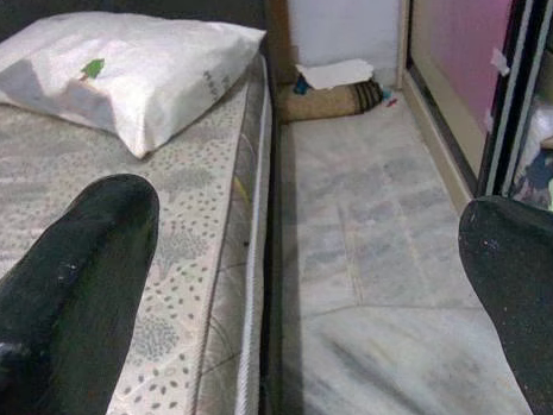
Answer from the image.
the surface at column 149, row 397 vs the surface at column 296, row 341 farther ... The surface at column 296, row 341.
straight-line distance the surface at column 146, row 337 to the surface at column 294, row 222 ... 0.734 m.
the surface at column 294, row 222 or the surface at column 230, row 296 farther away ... The surface at column 294, row 222.
